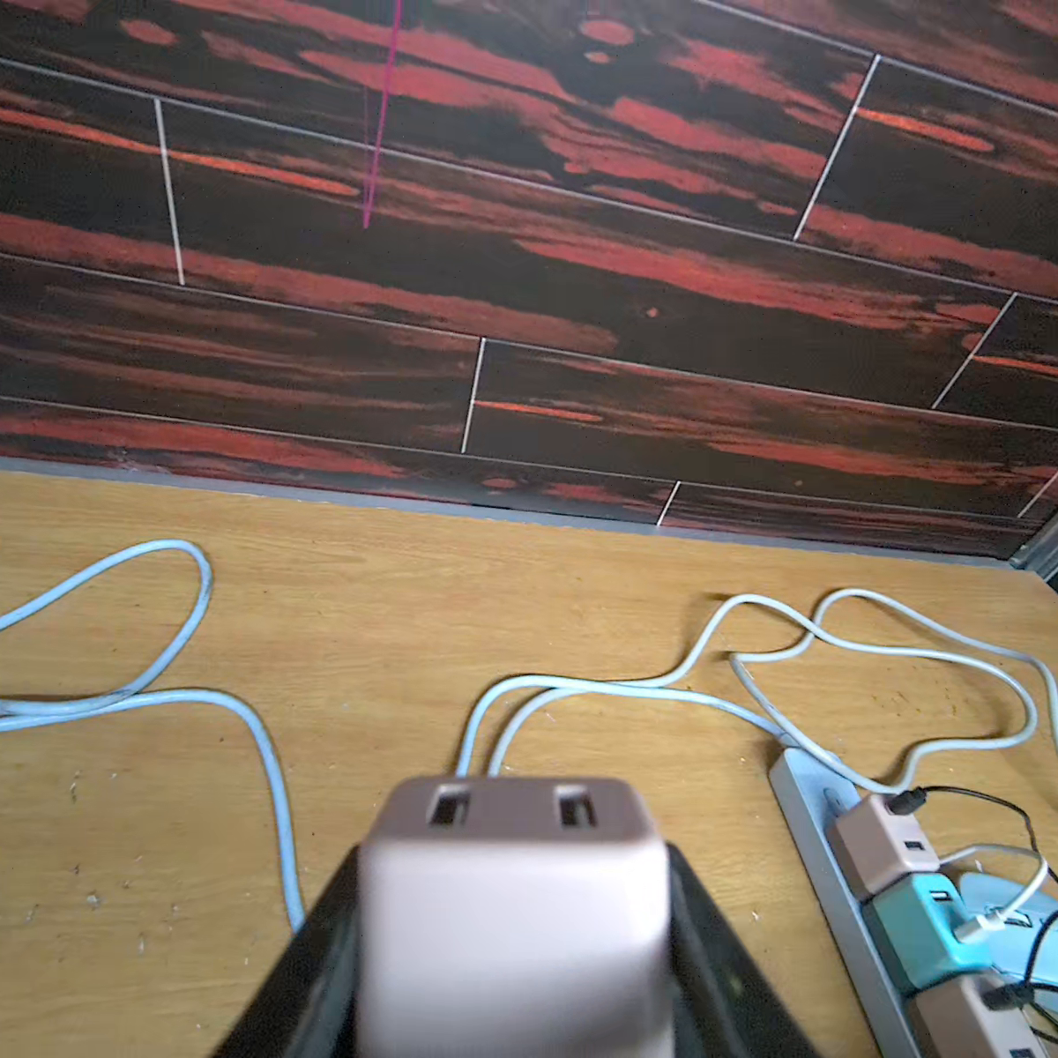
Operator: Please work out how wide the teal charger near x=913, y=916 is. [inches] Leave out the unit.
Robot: 1.8
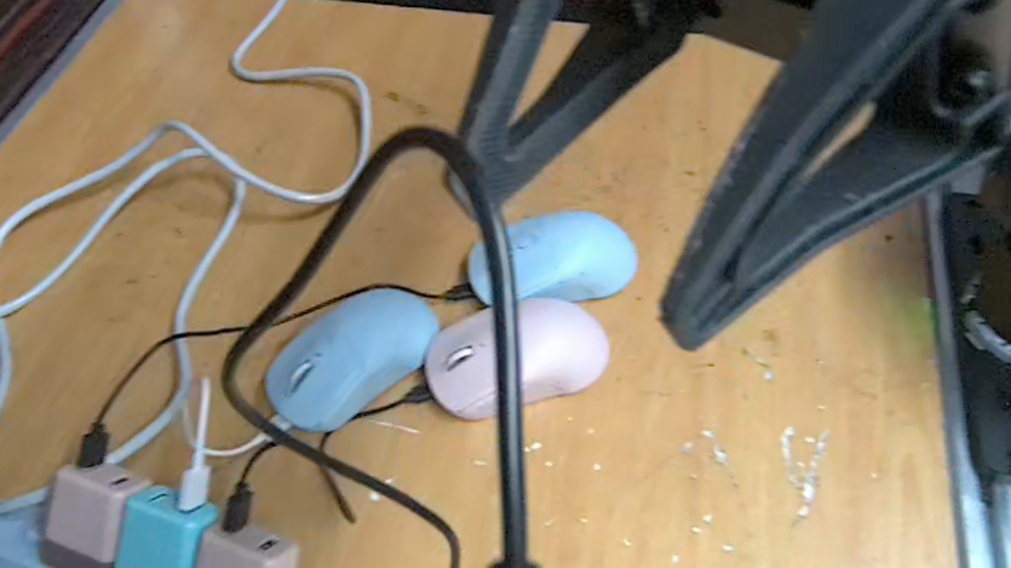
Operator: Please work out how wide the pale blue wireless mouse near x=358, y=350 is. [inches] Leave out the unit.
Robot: 2.2
